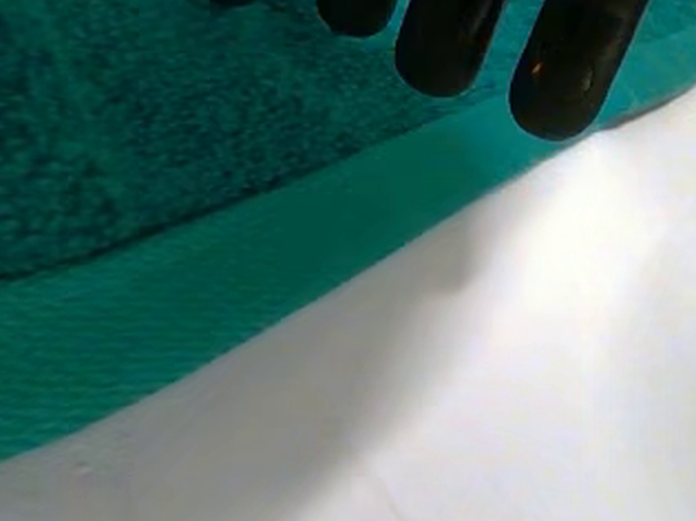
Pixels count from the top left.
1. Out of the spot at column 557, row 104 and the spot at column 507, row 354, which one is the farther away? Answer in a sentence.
Out of the spot at column 557, row 104 and the spot at column 507, row 354, the one further from the camera is the spot at column 507, row 354.
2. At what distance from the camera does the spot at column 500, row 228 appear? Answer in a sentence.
The camera sees the spot at column 500, row 228 at a depth of 6.9 inches.
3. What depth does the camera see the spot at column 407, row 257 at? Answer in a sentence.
From where the picture was taken, the spot at column 407, row 257 is about 6.0 inches away.
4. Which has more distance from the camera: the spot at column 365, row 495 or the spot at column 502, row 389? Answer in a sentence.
Depth comparison of the spot at column 502, row 389 and the spot at column 365, row 495: the farther is the spot at column 502, row 389.
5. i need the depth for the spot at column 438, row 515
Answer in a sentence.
The camera depth at the spot at column 438, row 515 is 4.9 inches.
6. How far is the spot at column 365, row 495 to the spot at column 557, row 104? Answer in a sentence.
Between the spot at column 365, row 495 and the spot at column 557, row 104, the distance is 2.5 inches.
